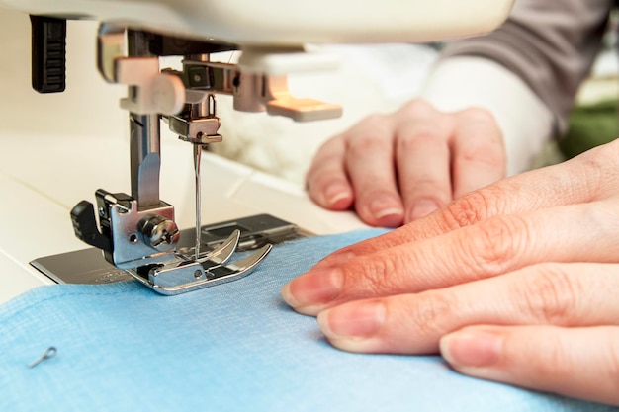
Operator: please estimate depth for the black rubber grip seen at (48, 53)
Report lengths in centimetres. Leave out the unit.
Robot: 28.0
